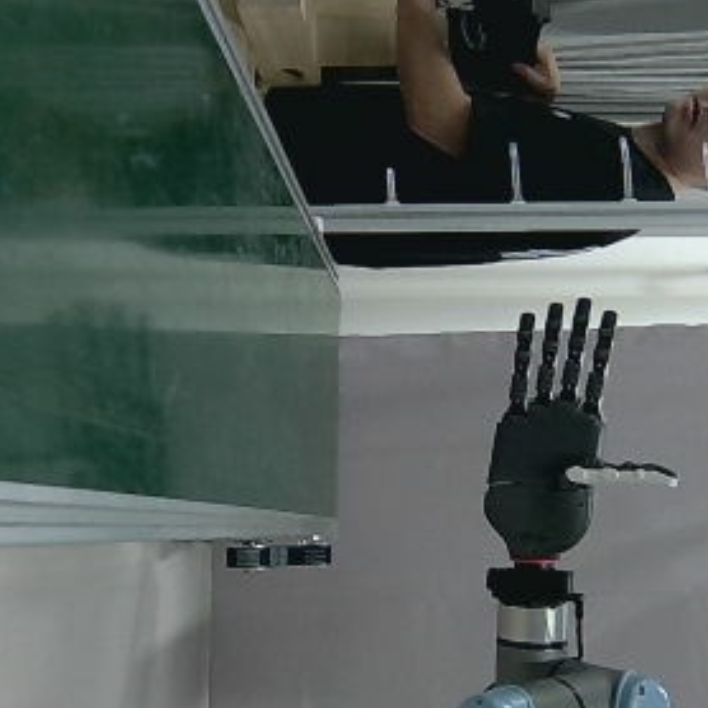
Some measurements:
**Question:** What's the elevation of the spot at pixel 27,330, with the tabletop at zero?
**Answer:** It's 0mm up.

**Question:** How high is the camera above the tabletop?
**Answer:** It's 126mm up.

